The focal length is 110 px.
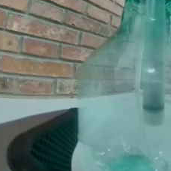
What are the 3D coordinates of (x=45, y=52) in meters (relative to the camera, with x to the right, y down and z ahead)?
(-0.132, -0.098, 0.383)

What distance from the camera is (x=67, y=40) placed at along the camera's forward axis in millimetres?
399

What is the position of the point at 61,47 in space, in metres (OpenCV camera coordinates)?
(-0.085, -0.122, 0.399)

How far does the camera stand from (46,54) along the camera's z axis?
38.5 centimetres

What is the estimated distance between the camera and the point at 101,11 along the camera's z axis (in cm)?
41.7

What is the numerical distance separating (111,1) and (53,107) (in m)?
0.47

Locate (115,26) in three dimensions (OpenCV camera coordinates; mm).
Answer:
(114, -261, 458)

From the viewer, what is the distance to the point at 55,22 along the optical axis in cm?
36.8

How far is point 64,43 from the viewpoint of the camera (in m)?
0.40

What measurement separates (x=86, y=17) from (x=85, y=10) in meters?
0.03

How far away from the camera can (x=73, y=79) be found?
0.44 meters

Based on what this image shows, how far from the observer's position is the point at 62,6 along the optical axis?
361mm

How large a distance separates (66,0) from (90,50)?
204mm

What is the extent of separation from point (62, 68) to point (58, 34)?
0.11 metres

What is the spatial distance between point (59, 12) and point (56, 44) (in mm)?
109

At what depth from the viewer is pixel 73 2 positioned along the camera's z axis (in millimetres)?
369

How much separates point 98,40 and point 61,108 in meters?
0.28

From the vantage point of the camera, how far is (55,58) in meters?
0.40
